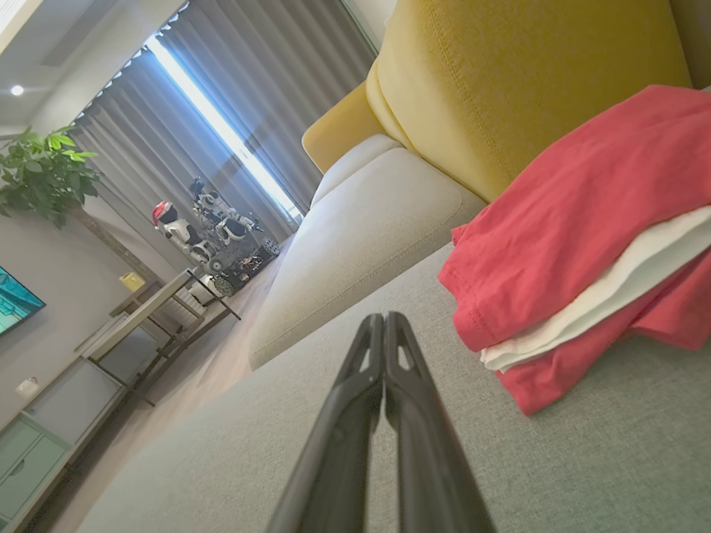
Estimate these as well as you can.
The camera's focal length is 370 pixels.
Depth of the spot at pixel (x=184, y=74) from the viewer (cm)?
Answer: 349.6
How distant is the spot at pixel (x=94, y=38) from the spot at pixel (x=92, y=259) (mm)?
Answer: 1942
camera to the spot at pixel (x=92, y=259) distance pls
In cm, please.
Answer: 322.7
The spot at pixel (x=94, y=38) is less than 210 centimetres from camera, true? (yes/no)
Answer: no
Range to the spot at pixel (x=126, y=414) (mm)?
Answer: 2449
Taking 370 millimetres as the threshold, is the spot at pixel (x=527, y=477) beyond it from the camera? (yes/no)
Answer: no
